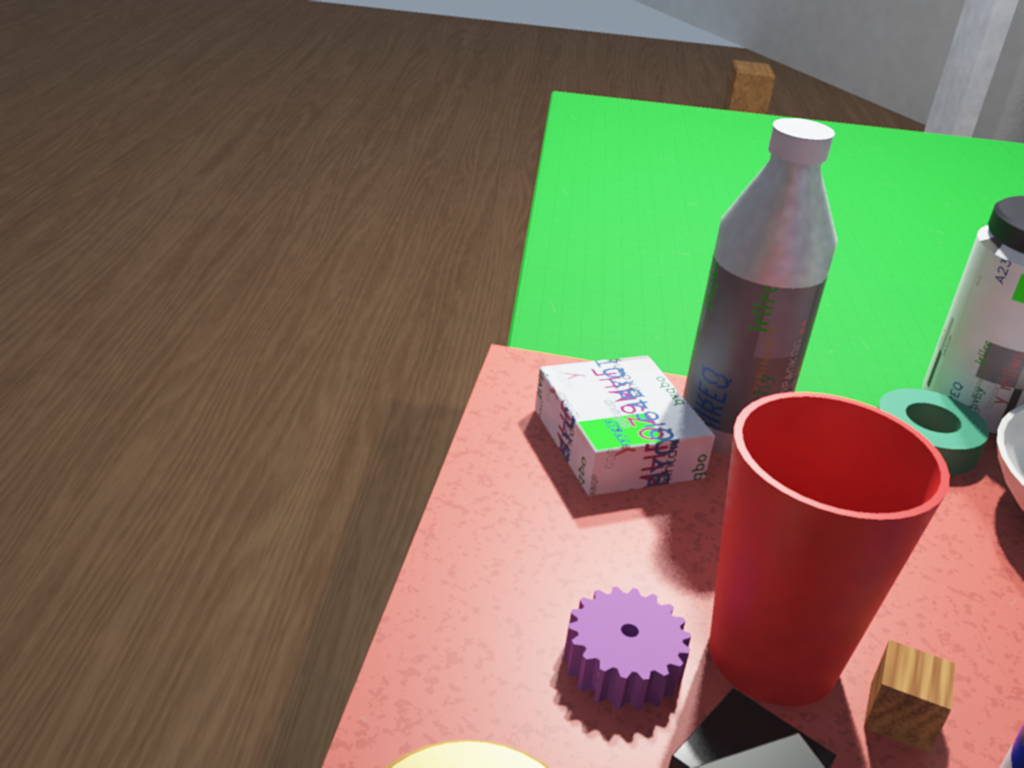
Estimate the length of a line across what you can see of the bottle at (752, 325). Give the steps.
Physical span ≈ 18.7 cm
Edges: (718, 452), (809, 121)
Apparent span = √((809 - 718)² + (452 - 121)²) = 343 px
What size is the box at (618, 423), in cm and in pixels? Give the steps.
Physical span ≈ 8.1 cm
Edges: (550, 434), (694, 411)
Apparent span = √((694 - 550)² + (434 - 411)²) = 146 px
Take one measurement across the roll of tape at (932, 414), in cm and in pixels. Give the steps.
Physical span ≈ 6.2 cm
Edges: (905, 389), (978, 458)
Apparent span = √((978 - 905)² + (458 - 389)²) = 100 px
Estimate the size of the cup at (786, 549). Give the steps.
Physical span ≈ 12.9 cm
Edges: (718, 668), (870, 406)
Apparent span = √((870 - 718)² + (668 - 406)²) = 303 px
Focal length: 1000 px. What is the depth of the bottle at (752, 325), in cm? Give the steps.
Depth = focal length × physical span / apparent span = 1000 × 18.7 / 343 = 54.5 cm
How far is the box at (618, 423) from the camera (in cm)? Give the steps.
Depth = focal length × physical span / apparent span = 1000 × 8.1 / 146 = 55.5 cm
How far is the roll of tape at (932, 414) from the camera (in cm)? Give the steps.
Depth = focal length × physical span / apparent span = 1000 × 6.2 / 100 = 62.0 cm
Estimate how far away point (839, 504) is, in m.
0.431
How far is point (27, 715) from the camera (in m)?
1.273
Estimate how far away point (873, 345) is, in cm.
70.2
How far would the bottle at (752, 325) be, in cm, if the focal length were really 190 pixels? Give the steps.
Depth = focal length × physical span / apparent span = 190 × 18.7 / 343 = 10.4 cm
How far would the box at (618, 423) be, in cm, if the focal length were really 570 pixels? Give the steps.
Depth = focal length × physical span / apparent span = 570 × 8.1 / 146 = 31.6 cm
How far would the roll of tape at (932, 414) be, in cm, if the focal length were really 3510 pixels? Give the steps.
Depth = focal length × physical span / apparent span = 3510 × 6.2 / 100 = 217.6 cm
